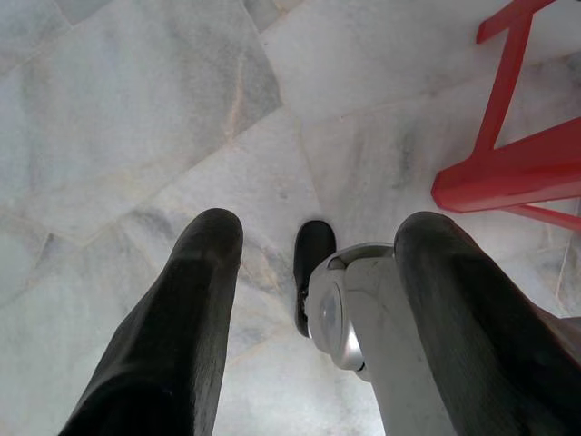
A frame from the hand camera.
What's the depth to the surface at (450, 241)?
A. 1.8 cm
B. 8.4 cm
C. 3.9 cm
B
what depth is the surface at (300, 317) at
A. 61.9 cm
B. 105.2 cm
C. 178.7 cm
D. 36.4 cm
A
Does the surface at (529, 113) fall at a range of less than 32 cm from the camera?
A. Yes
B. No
B
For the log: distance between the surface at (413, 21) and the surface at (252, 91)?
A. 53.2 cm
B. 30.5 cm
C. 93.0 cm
B
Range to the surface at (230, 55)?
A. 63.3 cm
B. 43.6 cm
A
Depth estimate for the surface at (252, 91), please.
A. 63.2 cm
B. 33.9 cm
A
